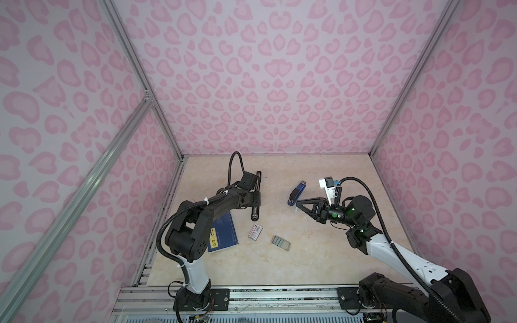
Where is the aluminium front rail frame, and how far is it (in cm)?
(320, 305), 73.5 cm
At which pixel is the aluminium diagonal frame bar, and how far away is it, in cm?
(62, 221), 52.5 cm
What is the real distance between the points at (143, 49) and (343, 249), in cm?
117.2
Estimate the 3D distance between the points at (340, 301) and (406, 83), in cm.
97.4
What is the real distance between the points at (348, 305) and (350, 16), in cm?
107.1
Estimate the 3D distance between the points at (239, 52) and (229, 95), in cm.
19.7
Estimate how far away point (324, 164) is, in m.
1.195
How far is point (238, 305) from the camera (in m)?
0.737
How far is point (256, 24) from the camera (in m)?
0.772
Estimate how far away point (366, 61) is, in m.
0.869
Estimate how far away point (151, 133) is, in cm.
97.9
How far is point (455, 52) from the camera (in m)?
0.728
